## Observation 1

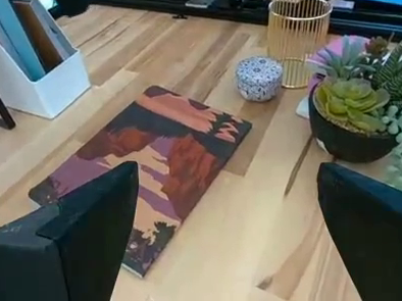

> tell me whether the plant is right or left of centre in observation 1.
Right
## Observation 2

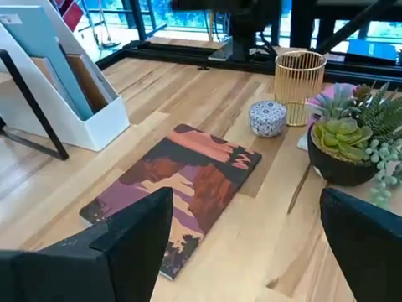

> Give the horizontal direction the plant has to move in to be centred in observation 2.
Left
